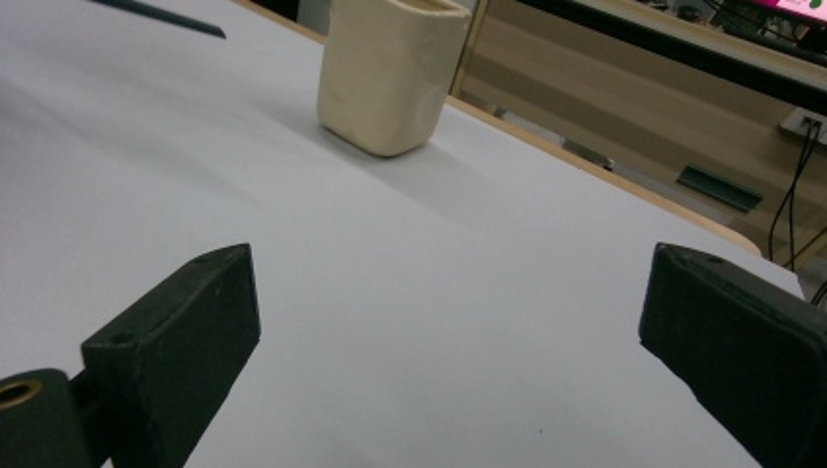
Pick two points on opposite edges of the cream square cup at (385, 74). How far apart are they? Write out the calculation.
Real size: about 9.6 cm
Edges: (321, 69), (451, 81)
Size in pixels = sqrt((451 - 321)^2 + (81 - 69)^2) = 131 px
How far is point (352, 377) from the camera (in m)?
0.171
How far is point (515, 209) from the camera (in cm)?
31.7
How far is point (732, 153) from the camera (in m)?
1.164
